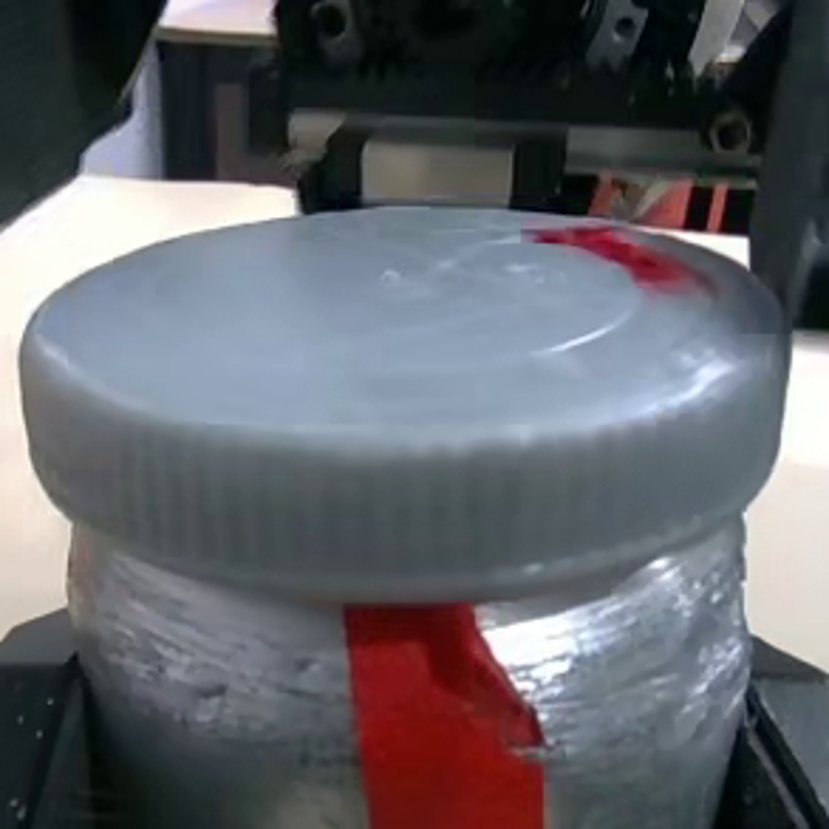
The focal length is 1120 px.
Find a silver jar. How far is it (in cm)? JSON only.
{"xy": [403, 476], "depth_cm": 5.7}
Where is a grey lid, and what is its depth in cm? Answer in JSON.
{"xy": [391, 403], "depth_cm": 6.1}
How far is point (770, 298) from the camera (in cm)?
6.9
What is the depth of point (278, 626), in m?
0.063
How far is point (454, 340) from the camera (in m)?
0.068
